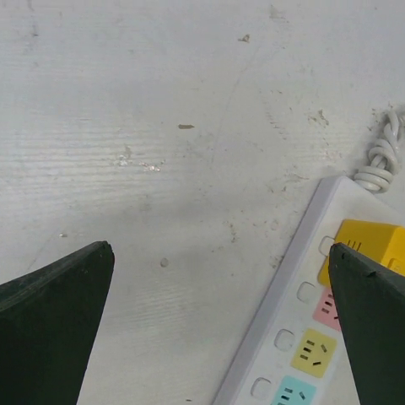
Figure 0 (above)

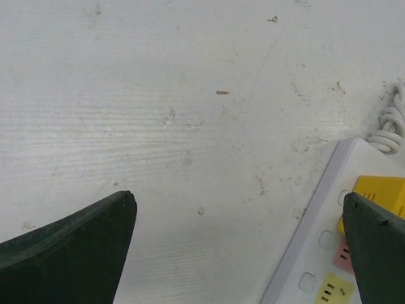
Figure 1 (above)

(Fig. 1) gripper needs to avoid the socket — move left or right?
left

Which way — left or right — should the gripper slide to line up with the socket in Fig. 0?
right

